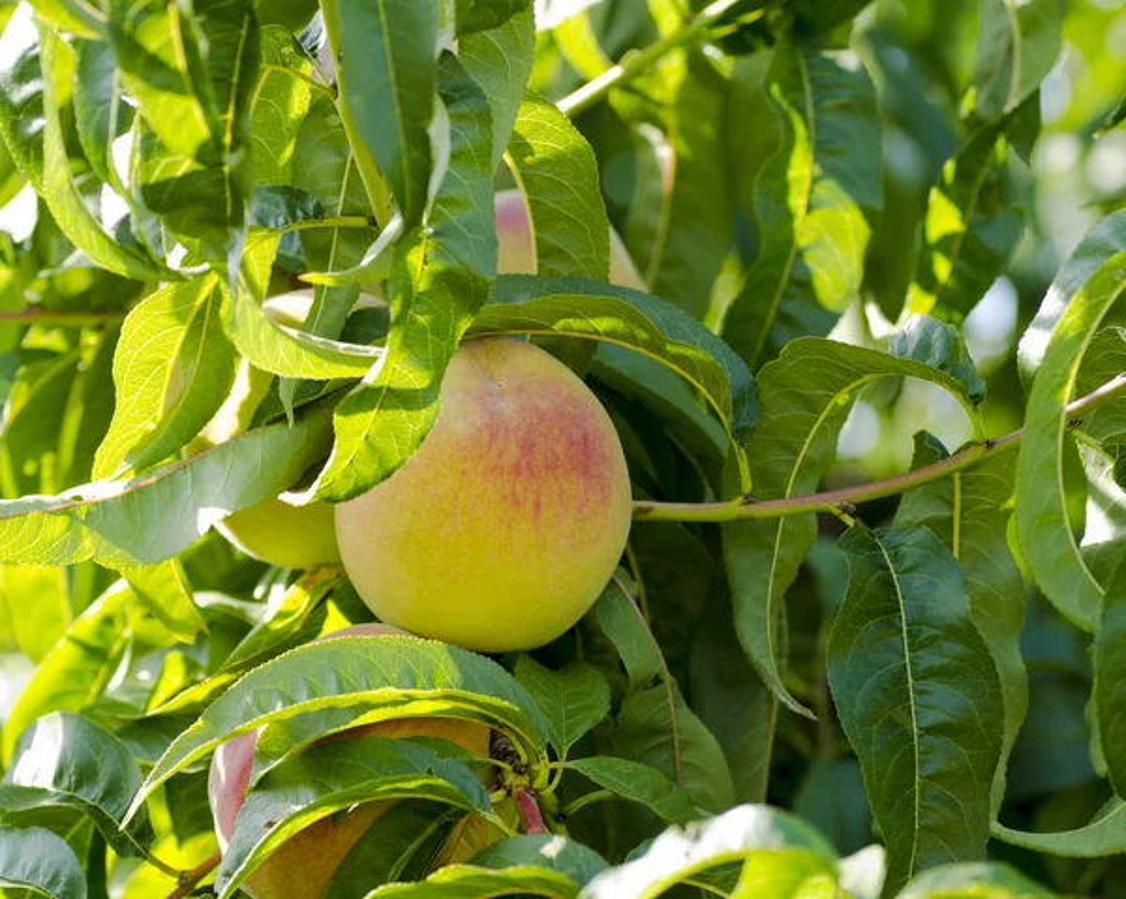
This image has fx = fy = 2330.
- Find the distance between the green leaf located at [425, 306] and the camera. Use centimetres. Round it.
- about 50 cm
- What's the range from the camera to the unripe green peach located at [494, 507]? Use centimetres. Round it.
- about 55 cm
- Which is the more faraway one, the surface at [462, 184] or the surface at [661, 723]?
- the surface at [661, 723]
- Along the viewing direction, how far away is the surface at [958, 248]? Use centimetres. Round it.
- about 70 cm
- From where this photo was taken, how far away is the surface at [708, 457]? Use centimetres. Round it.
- about 69 cm
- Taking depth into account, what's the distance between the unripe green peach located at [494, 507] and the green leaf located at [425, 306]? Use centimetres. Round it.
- about 7 cm
